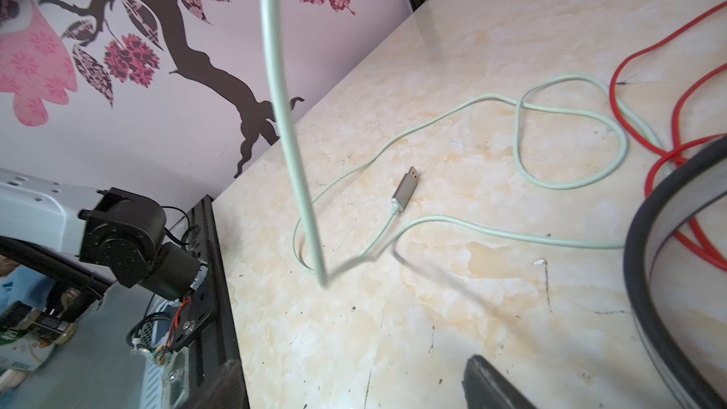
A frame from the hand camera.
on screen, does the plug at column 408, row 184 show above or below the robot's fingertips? above
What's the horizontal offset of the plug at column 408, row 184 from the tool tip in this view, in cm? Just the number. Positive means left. -6.2
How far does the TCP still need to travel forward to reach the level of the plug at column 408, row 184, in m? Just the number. 0.206
